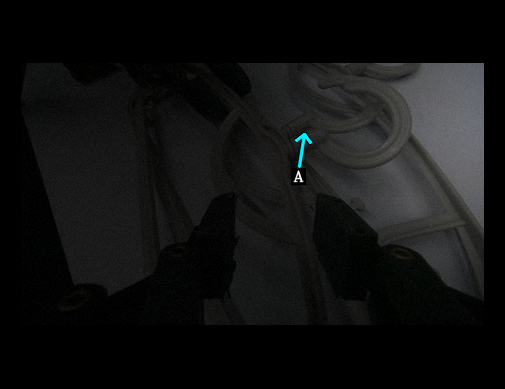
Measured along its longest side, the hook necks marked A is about 0.03 metres.
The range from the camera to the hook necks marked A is 0.17 metres.
